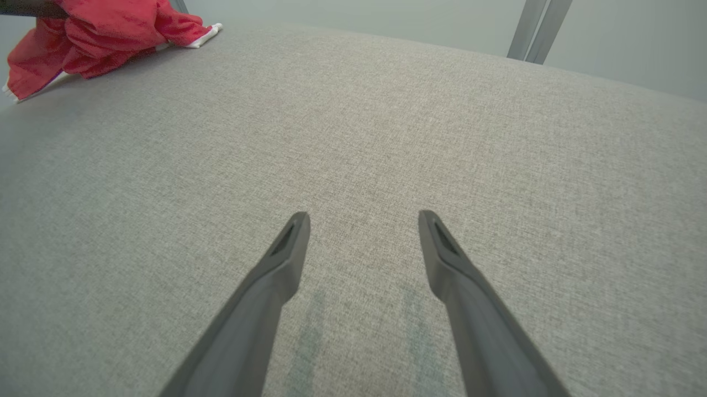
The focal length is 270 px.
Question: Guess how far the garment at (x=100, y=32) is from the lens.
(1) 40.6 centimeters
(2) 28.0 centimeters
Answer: 2

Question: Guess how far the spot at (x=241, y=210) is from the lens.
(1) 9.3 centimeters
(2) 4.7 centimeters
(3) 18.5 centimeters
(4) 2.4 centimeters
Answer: 3

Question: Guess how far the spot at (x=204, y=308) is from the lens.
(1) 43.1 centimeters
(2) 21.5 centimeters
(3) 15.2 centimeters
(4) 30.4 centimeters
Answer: 3

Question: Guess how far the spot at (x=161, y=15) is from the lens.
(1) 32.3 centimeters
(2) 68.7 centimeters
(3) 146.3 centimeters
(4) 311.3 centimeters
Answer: 1

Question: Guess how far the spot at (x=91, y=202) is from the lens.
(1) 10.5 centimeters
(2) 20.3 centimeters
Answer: 2

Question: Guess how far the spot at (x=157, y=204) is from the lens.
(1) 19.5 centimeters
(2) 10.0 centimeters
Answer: 1

